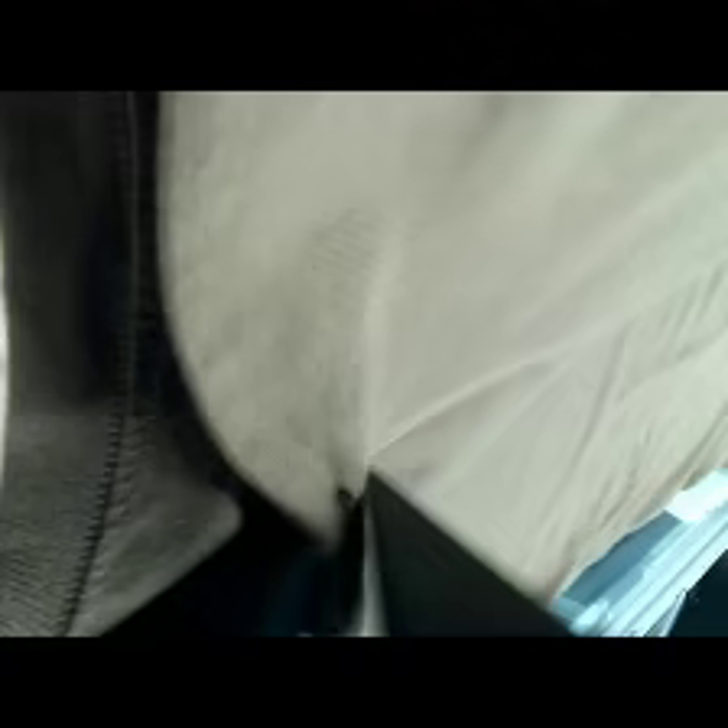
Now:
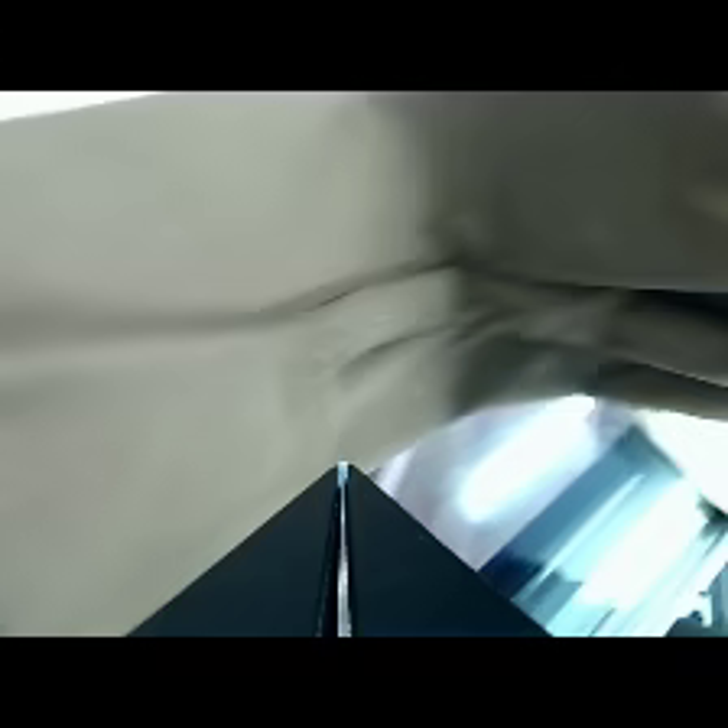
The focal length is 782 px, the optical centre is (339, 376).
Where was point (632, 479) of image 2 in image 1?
out of view
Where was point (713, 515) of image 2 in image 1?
out of view
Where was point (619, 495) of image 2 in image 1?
out of view
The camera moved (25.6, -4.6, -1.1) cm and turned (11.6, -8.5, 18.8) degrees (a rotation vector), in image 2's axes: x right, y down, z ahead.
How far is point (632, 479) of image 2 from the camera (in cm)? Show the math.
Match in image 1: out of view, so can't triangulate
Depth by eye: about 65.0 cm
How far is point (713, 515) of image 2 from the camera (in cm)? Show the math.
Match in image 1: out of view, so can't triangulate
Depth by eye: about 75.7 cm
